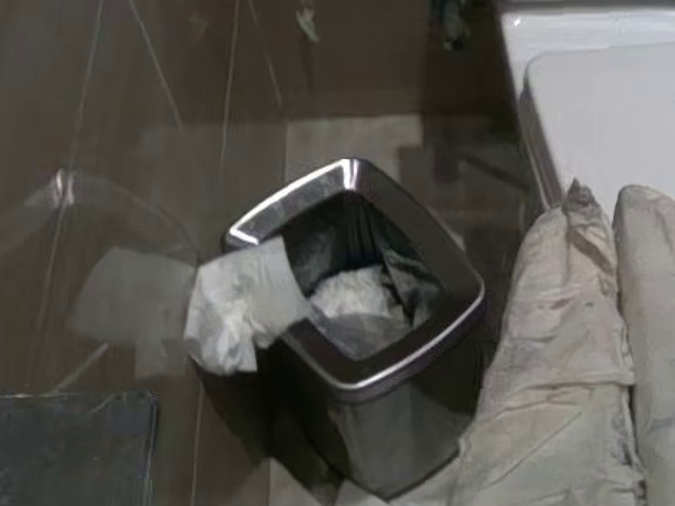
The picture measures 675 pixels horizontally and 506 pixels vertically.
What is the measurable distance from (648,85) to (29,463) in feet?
1.819

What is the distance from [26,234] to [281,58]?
757mm

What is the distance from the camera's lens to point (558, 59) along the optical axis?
73.2 cm

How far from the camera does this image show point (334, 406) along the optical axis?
820mm

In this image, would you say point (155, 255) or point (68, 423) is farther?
point (155, 255)

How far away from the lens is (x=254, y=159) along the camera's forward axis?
1.113 metres

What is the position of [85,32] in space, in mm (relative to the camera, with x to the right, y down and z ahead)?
(-148, -133, 606)

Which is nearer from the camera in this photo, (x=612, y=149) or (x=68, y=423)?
(x=68, y=423)

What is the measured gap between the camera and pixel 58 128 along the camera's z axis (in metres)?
0.556

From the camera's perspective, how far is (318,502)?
40.71 inches

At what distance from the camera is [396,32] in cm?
118.3

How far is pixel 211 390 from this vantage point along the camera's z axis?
85.7cm

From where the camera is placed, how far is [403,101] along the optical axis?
129.3 cm

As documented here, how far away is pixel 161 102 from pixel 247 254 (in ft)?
0.491

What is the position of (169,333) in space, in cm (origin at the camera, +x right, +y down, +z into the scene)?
(-12.3, 6.3, 74.8)

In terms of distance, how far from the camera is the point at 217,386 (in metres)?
0.880

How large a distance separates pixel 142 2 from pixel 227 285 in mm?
240

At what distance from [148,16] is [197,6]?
0.528 feet

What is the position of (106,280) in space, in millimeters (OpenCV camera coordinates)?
(-141, 18, 624)

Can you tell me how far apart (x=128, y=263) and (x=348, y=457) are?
1.201ft
